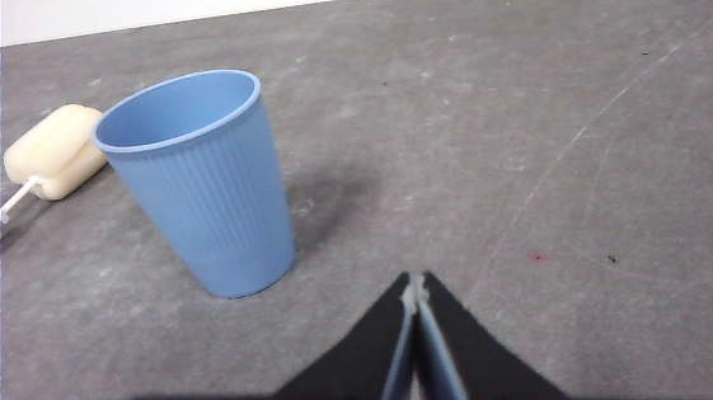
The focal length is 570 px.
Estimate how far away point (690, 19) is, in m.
0.512
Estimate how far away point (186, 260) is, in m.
0.307
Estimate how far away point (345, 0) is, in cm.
76.5
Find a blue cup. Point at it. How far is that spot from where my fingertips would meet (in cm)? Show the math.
Where the fingertips would meet: pixel (416, 286), depth: about 13.4 cm
Blue cup: pixel (187, 142), depth: about 25.4 cm
Forward = object depth - fingertip depth = 25.4 - 13.4 = 12.0 cm
Right of the fingertips: about -10.1 cm
Down from the fingertips: about -4.1 cm
Total distance = sqrt(forward^2 + right^2 + down^2) = sqrt(12.0^2 + (-10.1)^2 + (-4.1)^2) = 16.2 cm
